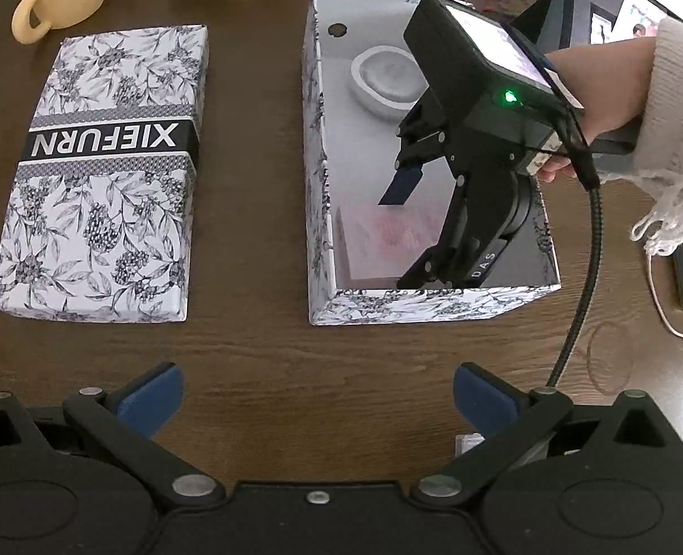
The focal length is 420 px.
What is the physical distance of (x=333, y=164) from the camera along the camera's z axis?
1.145ft

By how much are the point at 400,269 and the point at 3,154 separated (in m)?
0.40

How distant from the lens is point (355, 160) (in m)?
0.35

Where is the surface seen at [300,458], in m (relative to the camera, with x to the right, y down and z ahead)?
(-0.028, 0.132, 0.286)

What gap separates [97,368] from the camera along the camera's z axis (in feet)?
0.90

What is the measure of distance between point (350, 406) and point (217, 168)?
8.68 inches

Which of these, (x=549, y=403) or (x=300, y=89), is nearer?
(x=549, y=403)

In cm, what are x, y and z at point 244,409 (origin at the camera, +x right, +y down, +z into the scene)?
(-6.9, 9.6, 28.8)

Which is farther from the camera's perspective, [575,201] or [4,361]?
[575,201]

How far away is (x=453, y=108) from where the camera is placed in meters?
0.17

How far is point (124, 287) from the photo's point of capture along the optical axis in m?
0.26

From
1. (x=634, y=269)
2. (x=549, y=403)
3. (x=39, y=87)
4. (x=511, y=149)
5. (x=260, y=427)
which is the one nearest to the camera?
(x=549, y=403)

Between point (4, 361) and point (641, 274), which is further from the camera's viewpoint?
point (641, 274)

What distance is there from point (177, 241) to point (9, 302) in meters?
0.14

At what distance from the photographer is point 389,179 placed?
0.35 m

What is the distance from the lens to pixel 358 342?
1.040 feet

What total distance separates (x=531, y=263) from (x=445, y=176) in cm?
13.1

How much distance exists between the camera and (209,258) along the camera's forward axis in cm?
31.3

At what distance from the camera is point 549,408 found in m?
0.08

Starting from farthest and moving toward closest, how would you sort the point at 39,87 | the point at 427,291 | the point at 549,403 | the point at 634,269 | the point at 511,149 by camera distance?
the point at 634,269 → the point at 39,87 → the point at 427,291 → the point at 511,149 → the point at 549,403

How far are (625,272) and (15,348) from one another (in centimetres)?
59.6

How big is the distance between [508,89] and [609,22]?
0.39m

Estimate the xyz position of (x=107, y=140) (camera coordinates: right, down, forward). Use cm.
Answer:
(-18.5, -10.9, 28.5)
